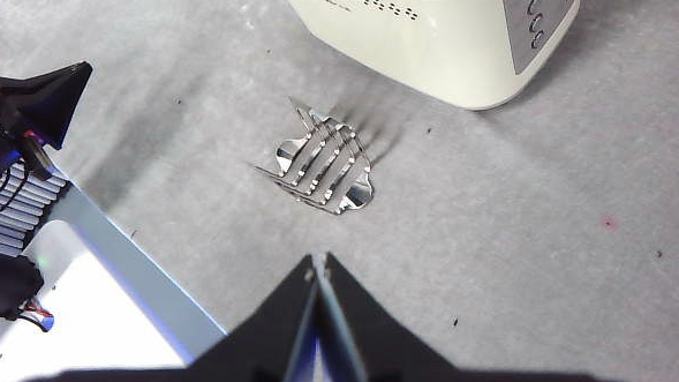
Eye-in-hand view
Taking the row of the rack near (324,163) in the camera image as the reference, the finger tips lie below it.
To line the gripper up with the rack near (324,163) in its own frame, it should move 0.005 meters to the right and 0.105 meters down.
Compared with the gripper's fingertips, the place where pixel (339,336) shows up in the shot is lower.
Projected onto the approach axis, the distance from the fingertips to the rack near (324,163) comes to 0.359 meters.
